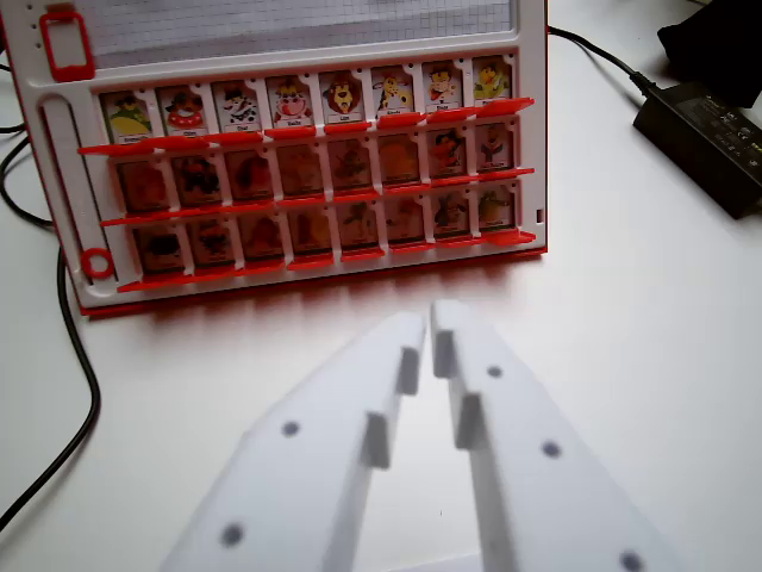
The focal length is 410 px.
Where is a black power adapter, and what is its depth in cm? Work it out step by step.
Location: (699, 131)
Endpoints: (681, 167), (735, 109)
Span in pixels = √((735 − 681)² + (167 − 109)²) = 79 px
Actual span ≈ 6.3 cm
Depth = focal length × actual span / span in pixels = 410 × 6.3 / 79 = 32.7 cm
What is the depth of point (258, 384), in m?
0.244
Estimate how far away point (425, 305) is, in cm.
27.1
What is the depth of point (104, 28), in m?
0.225
